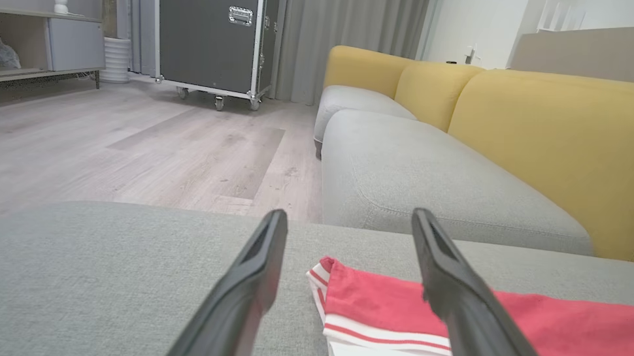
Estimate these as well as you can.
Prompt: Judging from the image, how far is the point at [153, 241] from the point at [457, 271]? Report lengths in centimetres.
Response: 33 centimeters.

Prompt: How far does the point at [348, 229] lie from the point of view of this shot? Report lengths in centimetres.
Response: 43 centimeters.

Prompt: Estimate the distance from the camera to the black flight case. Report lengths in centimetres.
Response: 233 centimeters.

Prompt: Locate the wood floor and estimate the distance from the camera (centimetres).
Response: [92, 140], 158 centimeters

